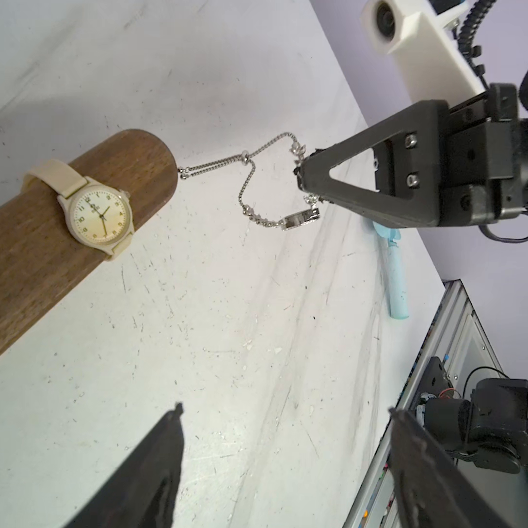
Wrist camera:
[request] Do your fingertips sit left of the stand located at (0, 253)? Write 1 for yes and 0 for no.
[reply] 0
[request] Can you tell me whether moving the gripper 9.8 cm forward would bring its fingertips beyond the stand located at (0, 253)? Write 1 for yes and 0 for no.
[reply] 1
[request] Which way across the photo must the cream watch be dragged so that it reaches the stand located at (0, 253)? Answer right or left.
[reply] left
